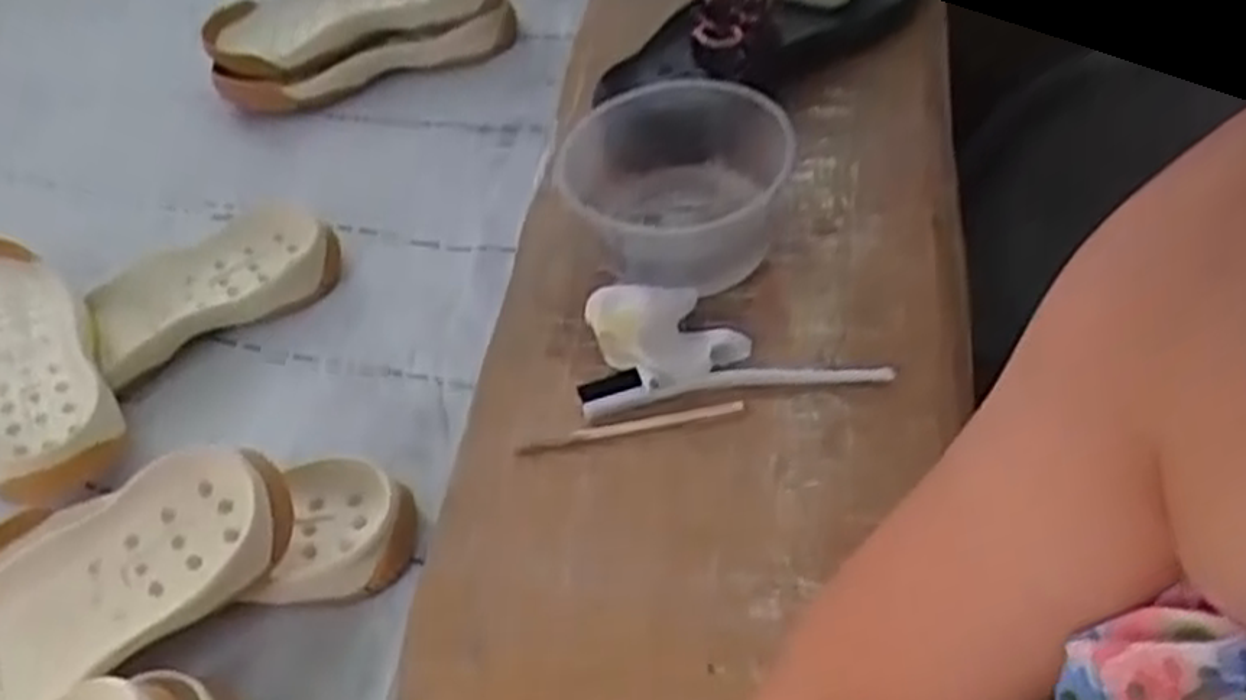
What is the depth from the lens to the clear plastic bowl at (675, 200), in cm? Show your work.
Edge pixels: (554, 170), (792, 168)
Physical size parallel to the image plane ≈ 14.2 cm
Size in the image = √((792 - 554)² + (170 - 168)²) = 238 px
Focal length ≈ 1100 px
Depth = focal length × physical size / size in the image = 1100 × 14.2 / 238 = 65.6 cm
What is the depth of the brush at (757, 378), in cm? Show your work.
Edge pixels: (580, 409), (893, 368)
Physical size parallel to the image plane ≈ 17.2 cm
Size in the image = √((893 - 580)² + (409 - 368)²) = 316 px
Depth = focal length × physical size / size in the image = 1100 × 17.2 / 316 = 59.9 cm
